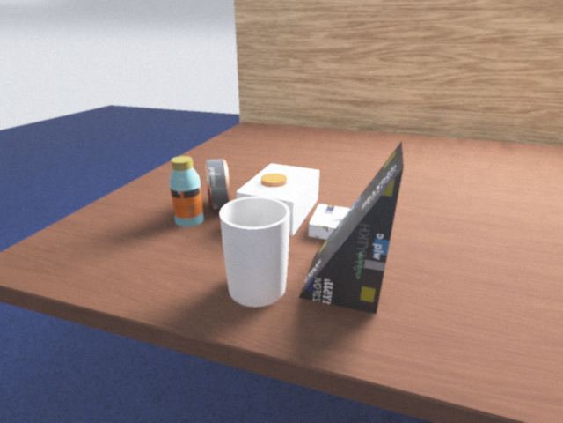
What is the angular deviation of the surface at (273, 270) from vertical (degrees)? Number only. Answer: 2
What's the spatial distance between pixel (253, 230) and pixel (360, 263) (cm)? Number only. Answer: 11.4
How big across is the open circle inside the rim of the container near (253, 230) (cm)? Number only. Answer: 6.9
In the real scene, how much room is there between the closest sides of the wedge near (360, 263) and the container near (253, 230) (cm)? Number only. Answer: 1.8
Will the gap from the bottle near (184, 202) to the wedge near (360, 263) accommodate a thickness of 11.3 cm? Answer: yes
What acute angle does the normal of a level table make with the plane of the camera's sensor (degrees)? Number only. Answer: 27
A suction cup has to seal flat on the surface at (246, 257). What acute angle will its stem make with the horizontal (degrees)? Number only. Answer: 1
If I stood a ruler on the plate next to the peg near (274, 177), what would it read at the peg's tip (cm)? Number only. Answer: 0.9
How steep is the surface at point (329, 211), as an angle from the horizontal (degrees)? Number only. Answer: 0
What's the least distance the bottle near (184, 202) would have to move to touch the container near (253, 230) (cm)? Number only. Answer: 14.7
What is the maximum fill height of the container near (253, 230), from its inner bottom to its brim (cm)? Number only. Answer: 9.8
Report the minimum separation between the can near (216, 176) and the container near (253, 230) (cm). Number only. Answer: 15.1
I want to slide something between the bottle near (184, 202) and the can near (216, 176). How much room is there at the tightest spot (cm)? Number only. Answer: 1.1
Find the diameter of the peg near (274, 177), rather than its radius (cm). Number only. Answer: 4.5
